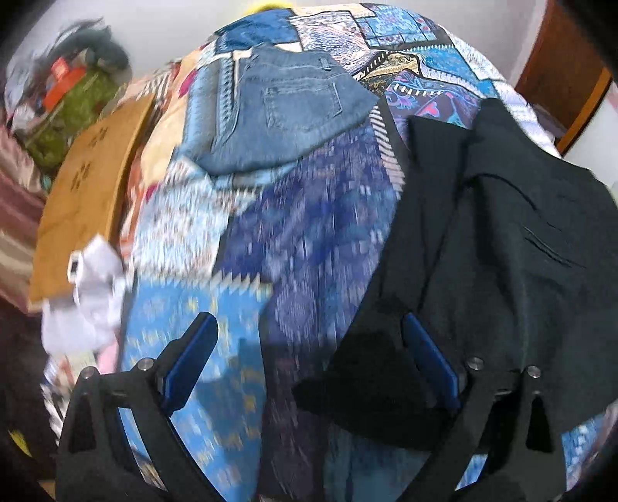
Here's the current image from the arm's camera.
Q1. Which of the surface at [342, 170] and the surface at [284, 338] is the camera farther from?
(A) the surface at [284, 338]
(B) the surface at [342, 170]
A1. B

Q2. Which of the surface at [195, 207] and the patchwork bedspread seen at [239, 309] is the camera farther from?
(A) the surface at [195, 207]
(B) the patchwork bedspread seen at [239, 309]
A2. A

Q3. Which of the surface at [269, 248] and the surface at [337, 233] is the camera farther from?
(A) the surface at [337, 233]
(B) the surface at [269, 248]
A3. B

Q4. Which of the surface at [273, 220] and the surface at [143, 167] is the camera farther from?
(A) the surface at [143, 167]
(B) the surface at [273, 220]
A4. A

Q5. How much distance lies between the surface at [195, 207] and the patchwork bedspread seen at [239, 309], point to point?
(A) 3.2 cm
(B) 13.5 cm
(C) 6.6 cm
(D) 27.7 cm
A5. B

